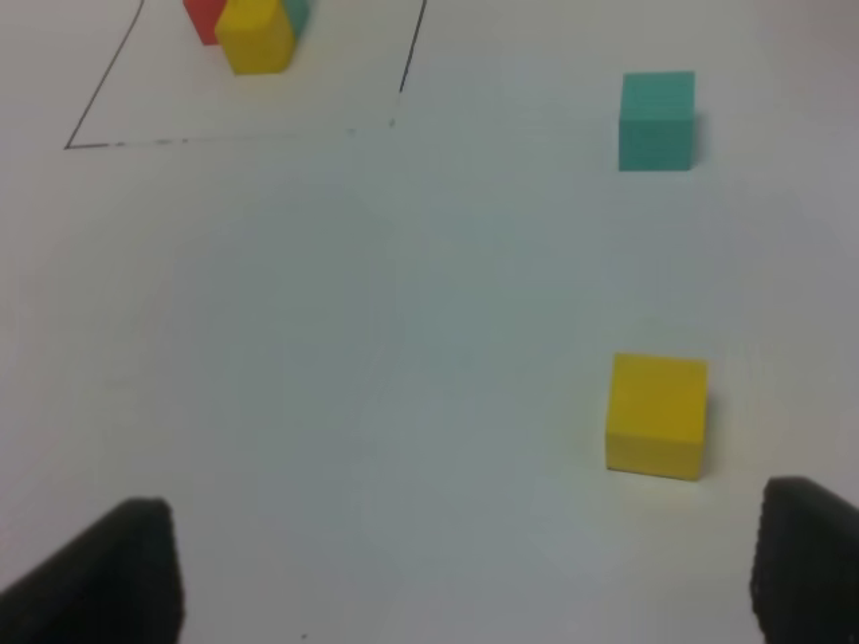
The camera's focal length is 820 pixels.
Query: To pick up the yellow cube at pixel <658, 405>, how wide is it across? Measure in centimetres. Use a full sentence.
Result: The span of the yellow cube at pixel <658, 405> from edge to edge is 4.0 cm.
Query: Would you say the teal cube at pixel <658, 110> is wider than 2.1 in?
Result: nope
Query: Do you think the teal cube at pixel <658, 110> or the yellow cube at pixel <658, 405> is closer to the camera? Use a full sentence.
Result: Between the teal cube at pixel <658, 110> and the yellow cube at pixel <658, 405>, the lens is nearest to the yellow cube.
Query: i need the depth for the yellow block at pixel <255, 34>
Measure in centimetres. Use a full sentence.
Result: From where the picture was taken, the yellow block at pixel <255, 34> is about 59.5 cm away.
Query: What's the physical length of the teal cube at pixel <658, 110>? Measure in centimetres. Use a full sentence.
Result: The actual length of the teal cube at pixel <658, 110> is close to 5.5 cm.
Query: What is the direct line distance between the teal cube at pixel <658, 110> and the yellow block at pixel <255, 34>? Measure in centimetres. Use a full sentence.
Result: The teal cube at pixel <658, 110> and the yellow block at pixel <255, 34> are 30.3 cm apart.
